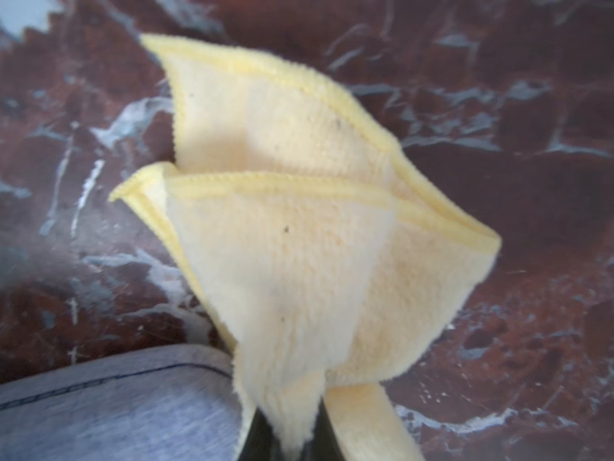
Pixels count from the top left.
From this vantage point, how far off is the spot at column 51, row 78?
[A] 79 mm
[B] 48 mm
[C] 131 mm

A

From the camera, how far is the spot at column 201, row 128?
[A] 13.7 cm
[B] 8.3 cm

B

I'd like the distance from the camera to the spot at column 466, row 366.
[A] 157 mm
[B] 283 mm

A

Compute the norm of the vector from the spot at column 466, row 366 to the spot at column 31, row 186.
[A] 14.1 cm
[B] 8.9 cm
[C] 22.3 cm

C

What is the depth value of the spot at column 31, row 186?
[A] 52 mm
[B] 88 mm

B

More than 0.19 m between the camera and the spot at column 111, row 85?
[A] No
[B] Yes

A

